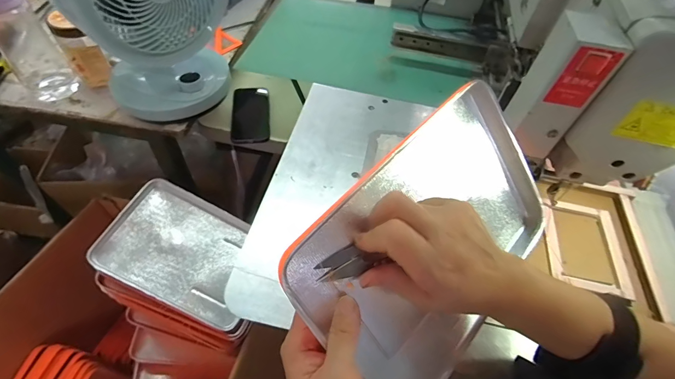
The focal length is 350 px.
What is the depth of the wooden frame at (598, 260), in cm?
44.5
